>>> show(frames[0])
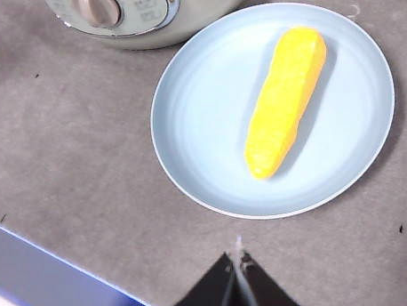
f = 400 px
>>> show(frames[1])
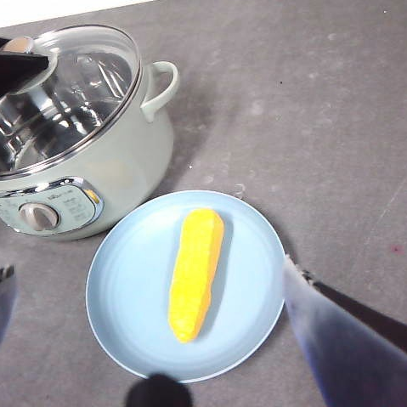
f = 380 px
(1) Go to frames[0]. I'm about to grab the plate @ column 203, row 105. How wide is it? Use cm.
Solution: Approximately 20.1 cm.
